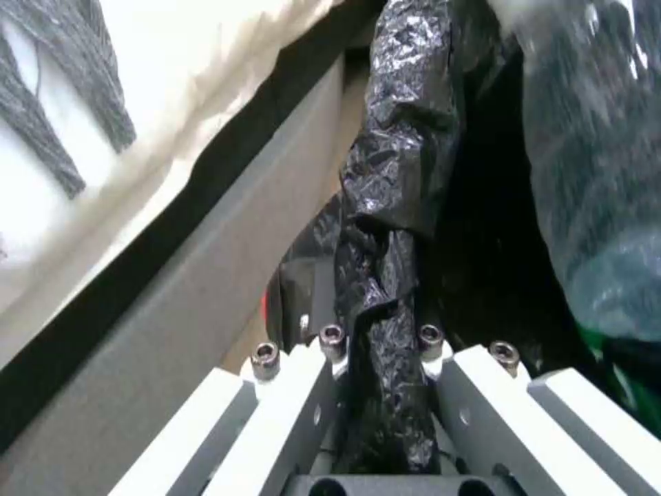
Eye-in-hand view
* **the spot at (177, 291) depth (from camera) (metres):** 0.451
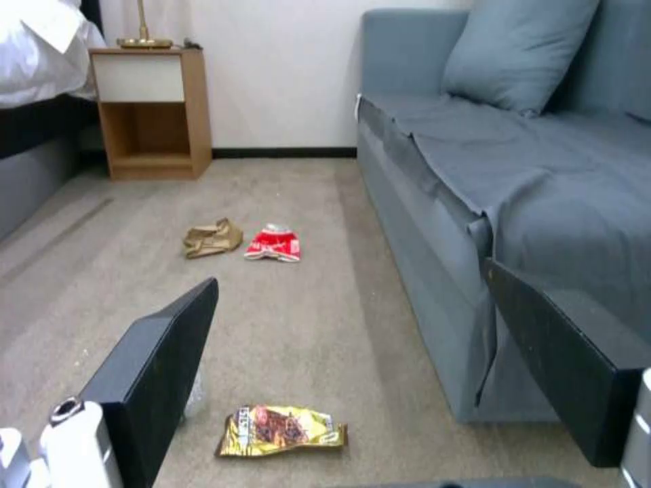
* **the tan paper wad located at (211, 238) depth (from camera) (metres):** 1.023
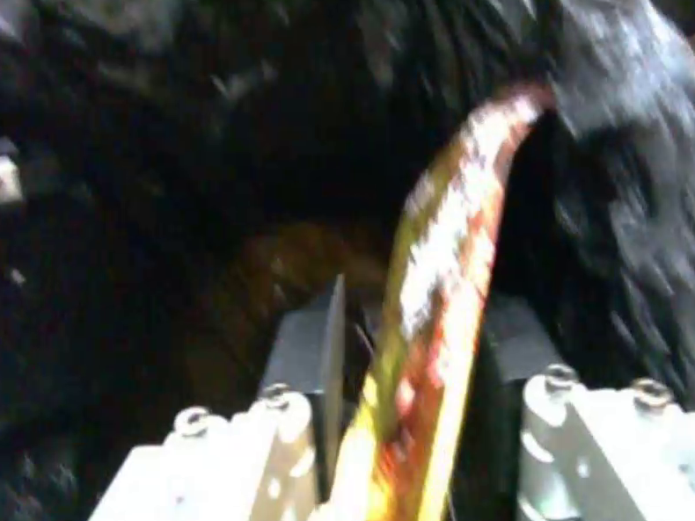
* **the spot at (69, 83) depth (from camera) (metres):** 0.173
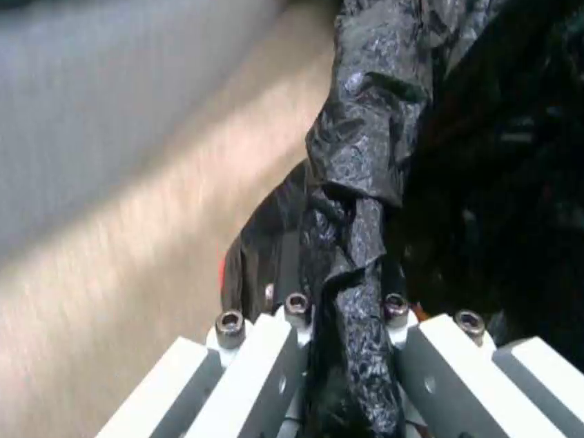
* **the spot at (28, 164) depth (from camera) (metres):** 0.344
